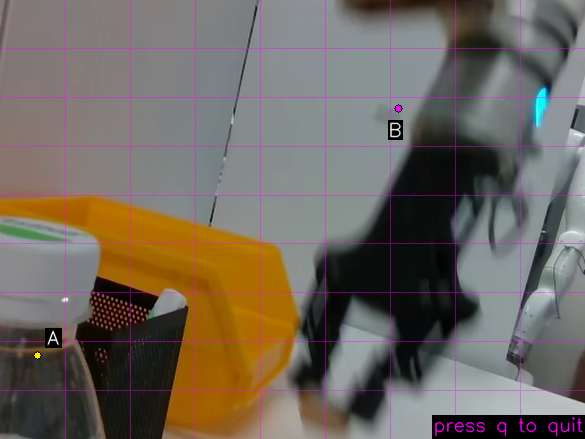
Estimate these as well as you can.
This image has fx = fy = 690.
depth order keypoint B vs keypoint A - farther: keypoint B
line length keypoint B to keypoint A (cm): 72
